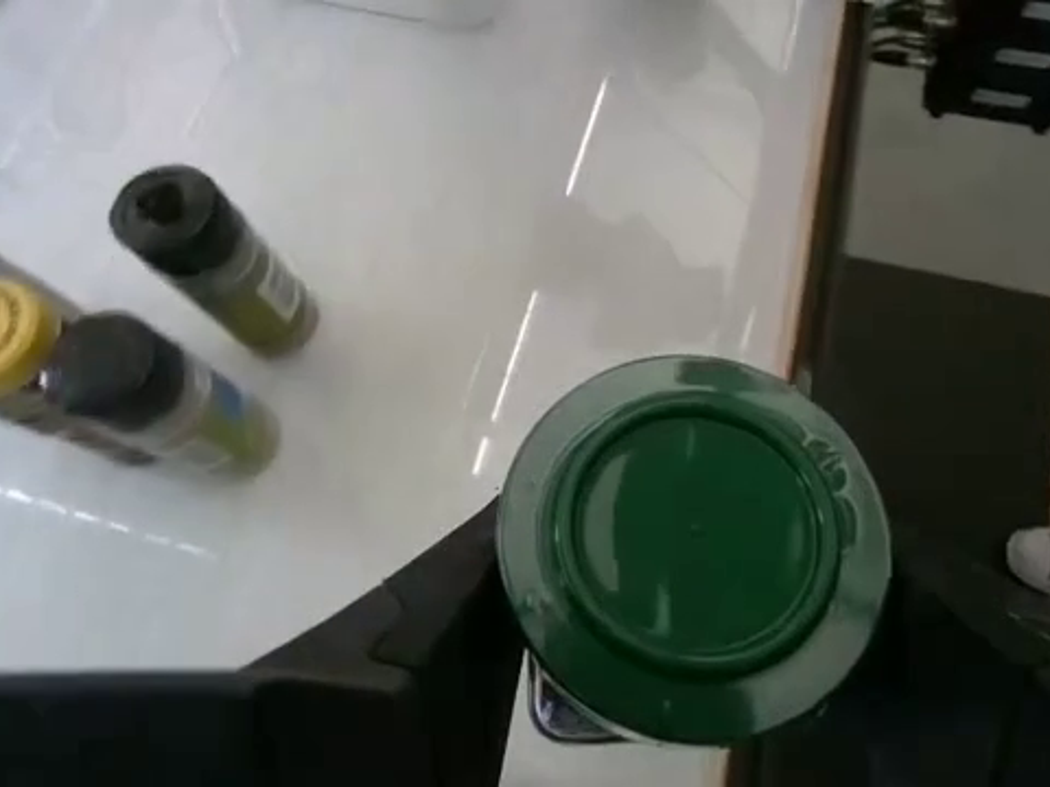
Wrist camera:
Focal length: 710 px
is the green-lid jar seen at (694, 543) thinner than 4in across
Yes
